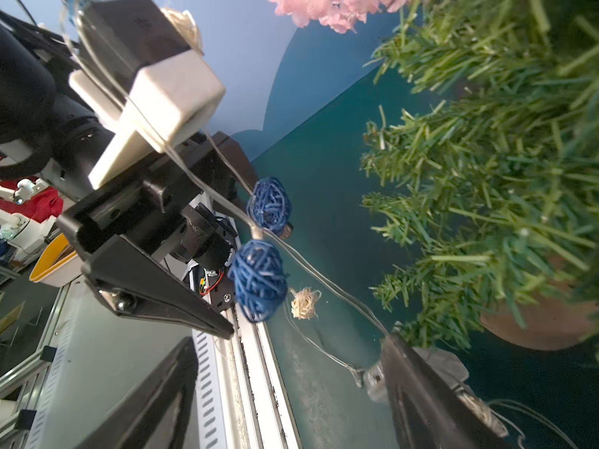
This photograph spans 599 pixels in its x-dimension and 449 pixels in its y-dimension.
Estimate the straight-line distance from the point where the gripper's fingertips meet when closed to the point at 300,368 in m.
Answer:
0.283

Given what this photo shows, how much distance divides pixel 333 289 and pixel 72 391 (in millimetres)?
558

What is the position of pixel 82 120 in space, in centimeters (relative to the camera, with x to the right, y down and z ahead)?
(-14.4, -6.4, 15.4)

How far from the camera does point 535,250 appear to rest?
4.27 inches

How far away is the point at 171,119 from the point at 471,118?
15.2 cm

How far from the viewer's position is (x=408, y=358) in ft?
0.286

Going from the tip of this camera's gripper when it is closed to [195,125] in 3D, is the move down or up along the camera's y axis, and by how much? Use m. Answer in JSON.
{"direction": "up", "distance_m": 0.091}

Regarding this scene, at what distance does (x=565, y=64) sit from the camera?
4.10 inches

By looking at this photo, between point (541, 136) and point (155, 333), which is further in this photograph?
point (155, 333)

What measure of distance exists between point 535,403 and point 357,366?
0.525ft

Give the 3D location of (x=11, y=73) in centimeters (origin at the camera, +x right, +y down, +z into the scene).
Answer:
(-15.0, -7.3, 11.8)

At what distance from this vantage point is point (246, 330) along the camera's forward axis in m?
0.407

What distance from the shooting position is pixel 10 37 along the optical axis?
0.115 m

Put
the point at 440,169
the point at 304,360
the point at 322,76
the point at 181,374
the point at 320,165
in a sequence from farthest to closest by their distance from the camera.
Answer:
the point at 322,76
the point at 320,165
the point at 304,360
the point at 440,169
the point at 181,374

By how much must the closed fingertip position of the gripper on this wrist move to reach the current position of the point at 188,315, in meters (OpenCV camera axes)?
(-0.061, 0.000, 0.042)

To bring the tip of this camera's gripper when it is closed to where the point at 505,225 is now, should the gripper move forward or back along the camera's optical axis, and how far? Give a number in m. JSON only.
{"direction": "forward", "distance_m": 0.025}

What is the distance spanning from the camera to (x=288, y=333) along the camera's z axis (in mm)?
380

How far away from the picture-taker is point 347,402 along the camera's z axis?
305mm

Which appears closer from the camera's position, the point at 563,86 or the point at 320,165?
the point at 563,86

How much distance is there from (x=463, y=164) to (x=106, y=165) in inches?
7.72

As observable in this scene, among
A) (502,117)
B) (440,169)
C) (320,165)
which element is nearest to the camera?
(502,117)

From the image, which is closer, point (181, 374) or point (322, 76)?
point (181, 374)

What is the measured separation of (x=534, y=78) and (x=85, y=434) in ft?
2.241

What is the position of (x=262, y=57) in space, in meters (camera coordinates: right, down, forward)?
(-0.094, -0.386, 0.603)

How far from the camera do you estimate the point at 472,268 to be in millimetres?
134

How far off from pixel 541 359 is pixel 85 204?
0.396 meters

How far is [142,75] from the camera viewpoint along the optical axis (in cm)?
9.4
